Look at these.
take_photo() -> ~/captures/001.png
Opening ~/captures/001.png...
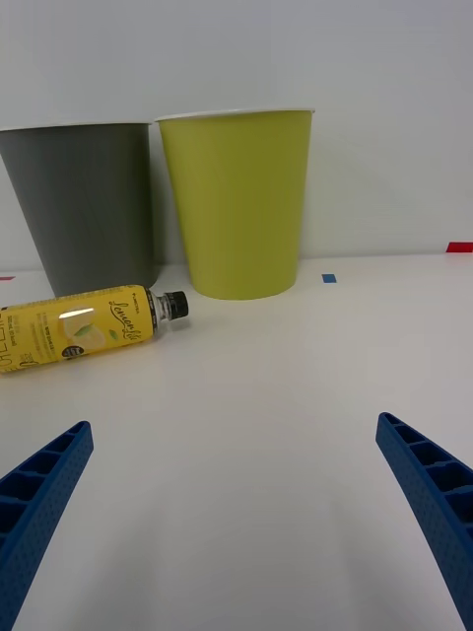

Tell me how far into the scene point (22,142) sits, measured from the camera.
17.1 inches

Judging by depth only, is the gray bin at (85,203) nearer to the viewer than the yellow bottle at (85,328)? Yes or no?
no

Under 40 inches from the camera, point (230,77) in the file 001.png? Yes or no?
yes

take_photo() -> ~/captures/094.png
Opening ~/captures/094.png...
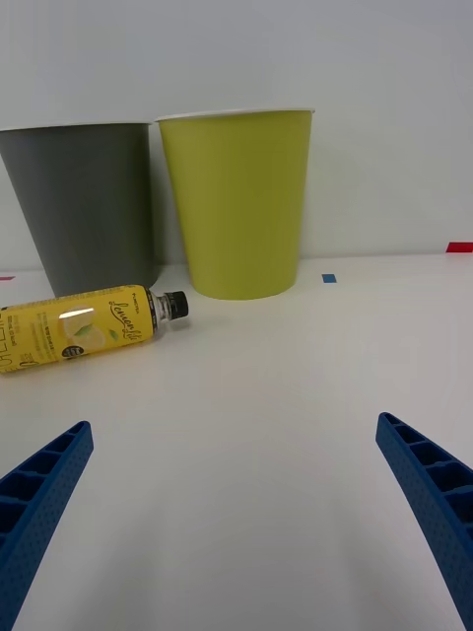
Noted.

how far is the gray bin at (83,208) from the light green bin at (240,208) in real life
7.7 inches

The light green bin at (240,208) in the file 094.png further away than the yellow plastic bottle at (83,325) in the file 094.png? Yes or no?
yes

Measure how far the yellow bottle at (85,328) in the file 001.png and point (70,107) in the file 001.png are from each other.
15.9 inches

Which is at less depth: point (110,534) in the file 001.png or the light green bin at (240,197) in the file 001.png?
point (110,534) in the file 001.png

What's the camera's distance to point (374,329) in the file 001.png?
17.1 inches

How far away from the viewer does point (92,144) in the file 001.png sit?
17.5 inches

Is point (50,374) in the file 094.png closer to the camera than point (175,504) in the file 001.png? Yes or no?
no

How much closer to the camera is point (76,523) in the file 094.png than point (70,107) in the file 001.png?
14.1 inches

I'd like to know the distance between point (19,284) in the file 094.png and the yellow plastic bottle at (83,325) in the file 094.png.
13.5 inches

